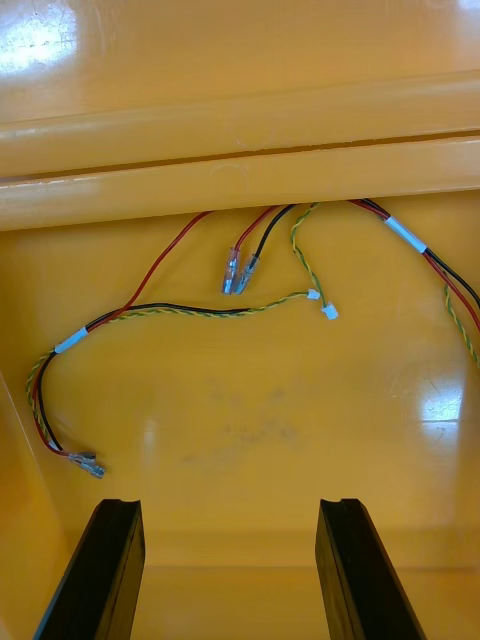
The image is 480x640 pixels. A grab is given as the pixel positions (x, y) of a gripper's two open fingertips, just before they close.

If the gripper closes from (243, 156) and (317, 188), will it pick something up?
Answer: No

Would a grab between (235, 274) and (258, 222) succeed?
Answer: No

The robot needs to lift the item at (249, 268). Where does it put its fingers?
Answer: [[219, 239], [274, 258]]

